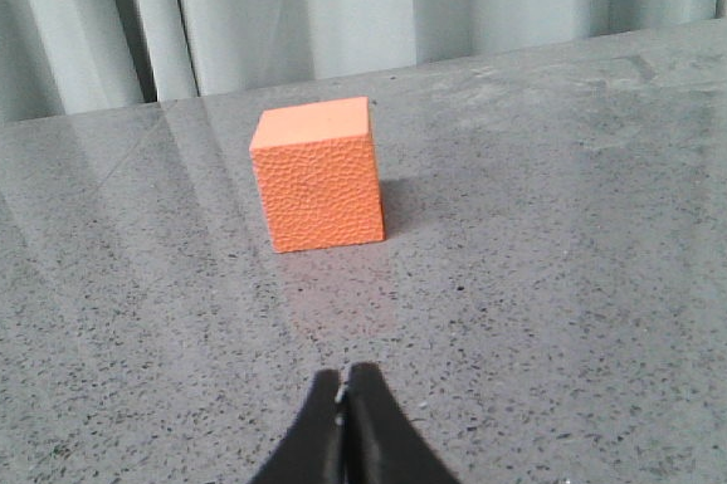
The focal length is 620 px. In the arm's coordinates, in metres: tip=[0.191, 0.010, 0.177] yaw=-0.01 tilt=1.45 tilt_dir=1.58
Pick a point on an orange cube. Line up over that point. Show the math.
Orange cube: pixel (317, 176)
Where the gripper would land: below the picture
Offset right in the picture ≈ -0.022 m
Offset up in the picture ≈ 0.198 m
Picture right, in the arm's axes = (cos(yaw), sin(yaw)) = (cos(-0.01), sin(-0.01)) = (1.000, -0.010)
Picture up, in the arm's axes = (-sin(yaw), cos(yaw)) = (0.010, 1.000)
Move = offset right × picture right + offset up × picture up = -0.022 × (1.000, -0.010) + 0.198 × (0.010, 1.000) = (-0.020, 0.198) m
New position = tip + move = (0.191, 0.010) + (-0.020, 0.198) = (0.171, 0.208) m
Length of the move = √((-0.020)² + 0.198²) = 0.199 m
Lined up to begin with (within 0.02 m)? 0.199 ≥ 0.02, so no
